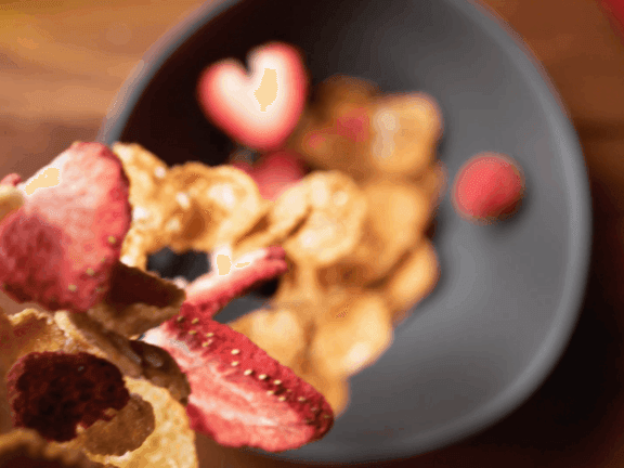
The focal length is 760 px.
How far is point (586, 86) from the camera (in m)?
0.28
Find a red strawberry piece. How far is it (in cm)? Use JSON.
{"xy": [242, 386], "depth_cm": 11.2}
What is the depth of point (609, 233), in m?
0.28
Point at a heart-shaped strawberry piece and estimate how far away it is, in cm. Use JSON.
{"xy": [256, 95], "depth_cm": 20.4}
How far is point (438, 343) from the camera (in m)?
0.23
